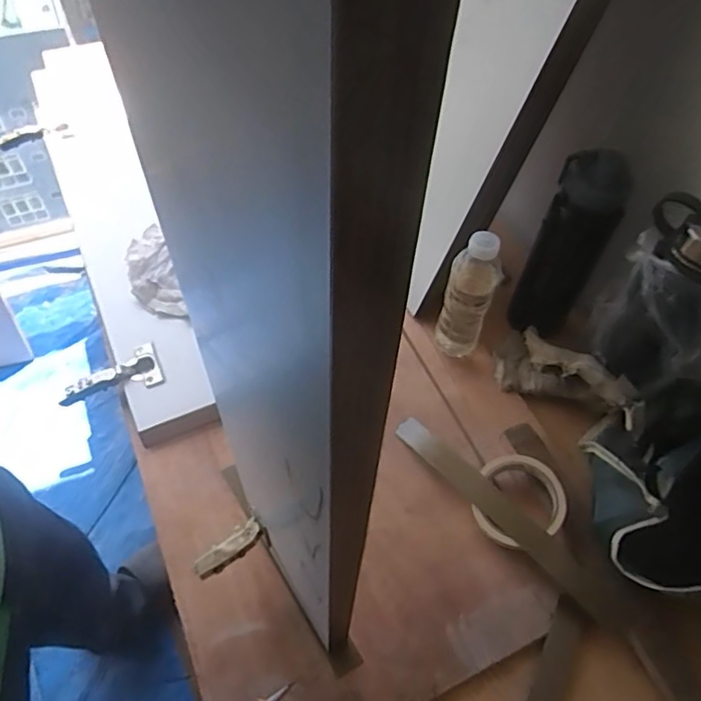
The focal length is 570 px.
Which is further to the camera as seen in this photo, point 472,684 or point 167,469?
point 167,469

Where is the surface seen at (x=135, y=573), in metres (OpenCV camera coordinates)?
(-0.415, 0.431, 1.107)

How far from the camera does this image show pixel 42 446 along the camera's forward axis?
132.2 cm

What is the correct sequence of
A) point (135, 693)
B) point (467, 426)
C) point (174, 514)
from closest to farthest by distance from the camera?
1. point (174, 514)
2. point (467, 426)
3. point (135, 693)

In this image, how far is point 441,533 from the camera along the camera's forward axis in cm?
61.1

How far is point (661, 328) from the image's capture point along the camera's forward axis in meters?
0.590

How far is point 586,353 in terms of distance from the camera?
2.308 feet

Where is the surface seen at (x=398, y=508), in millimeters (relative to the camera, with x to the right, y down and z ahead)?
(53, 173, 628)

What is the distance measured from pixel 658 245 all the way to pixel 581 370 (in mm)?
158

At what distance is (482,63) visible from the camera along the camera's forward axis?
550 mm

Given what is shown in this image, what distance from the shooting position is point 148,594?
1075 mm

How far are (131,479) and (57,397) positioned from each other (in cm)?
32.6

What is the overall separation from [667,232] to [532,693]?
1.554 feet

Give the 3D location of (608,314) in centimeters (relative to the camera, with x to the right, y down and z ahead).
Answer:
(29.5, -4.1, 65.8)

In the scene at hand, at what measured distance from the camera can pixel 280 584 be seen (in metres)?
0.579

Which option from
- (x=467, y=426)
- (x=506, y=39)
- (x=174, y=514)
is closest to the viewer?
(x=506, y=39)

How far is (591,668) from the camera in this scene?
55.2 centimetres

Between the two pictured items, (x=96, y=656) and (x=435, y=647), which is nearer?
(x=435, y=647)

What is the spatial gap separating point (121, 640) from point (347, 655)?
673mm

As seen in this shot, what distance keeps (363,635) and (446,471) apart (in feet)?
0.621

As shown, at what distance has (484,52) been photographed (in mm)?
541

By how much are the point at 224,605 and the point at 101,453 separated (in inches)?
34.01

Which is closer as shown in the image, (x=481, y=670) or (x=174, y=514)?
(x=481, y=670)
